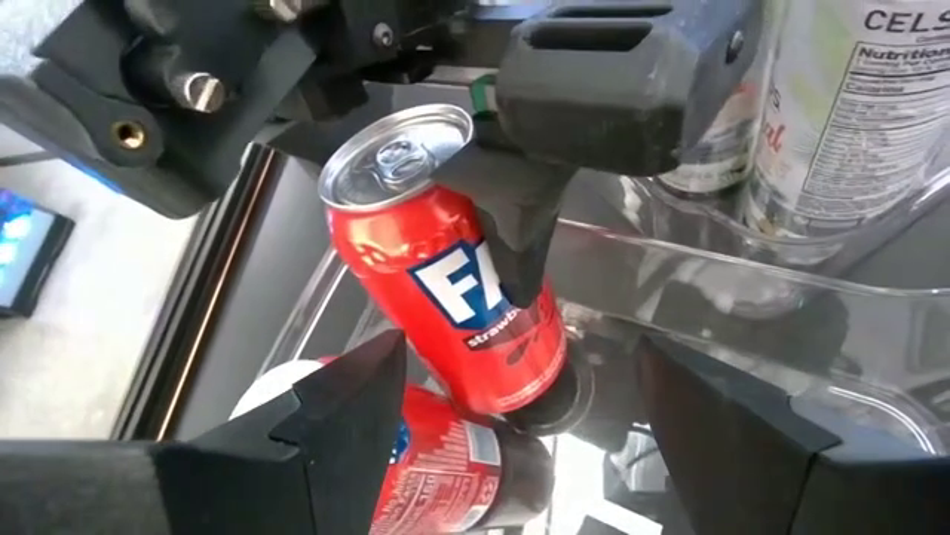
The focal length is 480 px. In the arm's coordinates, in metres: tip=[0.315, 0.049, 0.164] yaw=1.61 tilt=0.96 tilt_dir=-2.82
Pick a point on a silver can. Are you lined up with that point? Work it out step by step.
Silver can: pixel (876, 89)
Spot straight below the gripper: (622, 466)
Offset right in the picture ≈ 0.100 m
Offset up in the picture ≈ 0.071 m
Picture right, in the arm's axes = (cos(yaw), sin(yaw)) = (cos(1.61), sin(1.61)) = (-0.039, 0.999)
Picture up, in the arm's axes = (-sin(yaw), cos(yaw)) = (-0.999, -0.039)
Move = offset right * picture right + offset up * picture up = 0.100 * (-0.039, 0.999) + 0.071 * (-0.999, -0.039) = (-0.075, 0.097) m
Target = tip + move = (0.315, 0.049) + (-0.075, 0.097) = (0.240, 0.146) m
Distance to move = sqrt((-0.075)^2 + 0.097^2) = 0.123 m
Lined up (within 0.02 m)? 0.123 >= 0.02, so no
